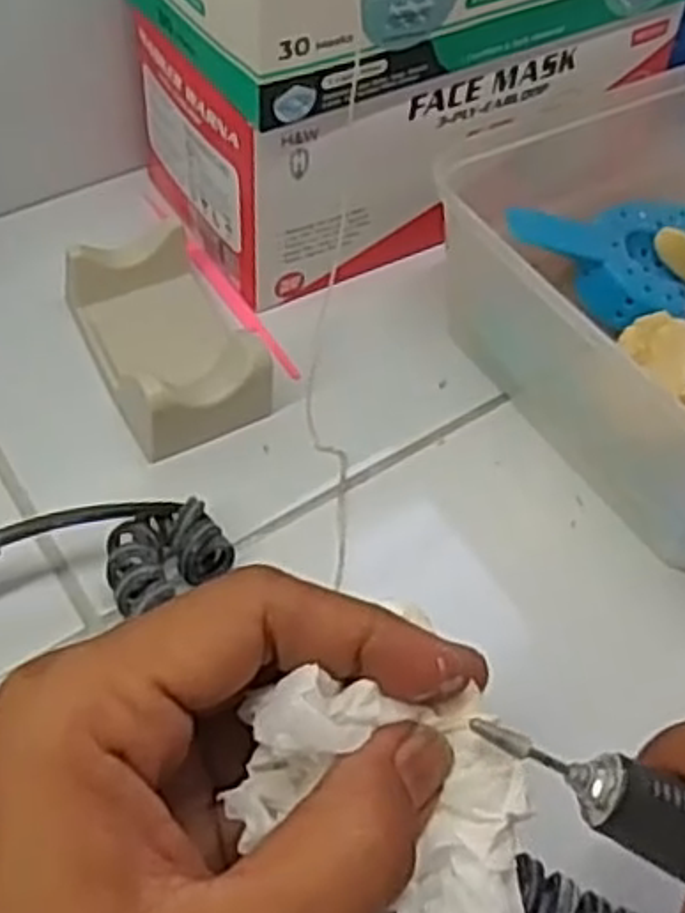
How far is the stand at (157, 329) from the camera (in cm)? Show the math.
Edge pixels: (87, 246), (190, 450)
Real size ≈ 8.1 cm
Size in the image = √((190 - 87)² + (450 - 246)²) = 229 px
Focal length ≈ 1030 px
Depth = focal length × real size / size in the image = 1030 × 8.1 / 229 = 36.4 cm
